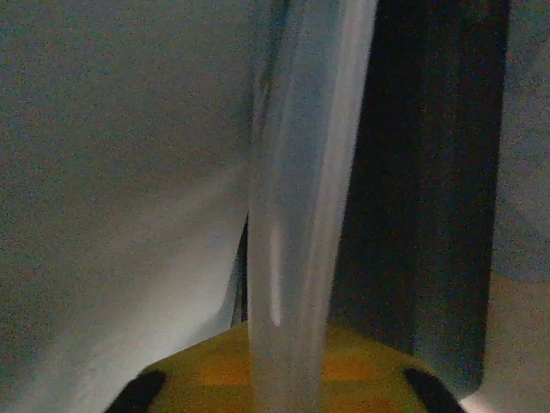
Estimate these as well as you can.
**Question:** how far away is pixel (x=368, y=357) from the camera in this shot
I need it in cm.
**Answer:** 6.7 cm

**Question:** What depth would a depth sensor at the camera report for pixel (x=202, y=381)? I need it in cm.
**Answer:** 6.1 cm

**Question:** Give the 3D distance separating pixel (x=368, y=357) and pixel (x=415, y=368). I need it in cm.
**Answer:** 0.9 cm

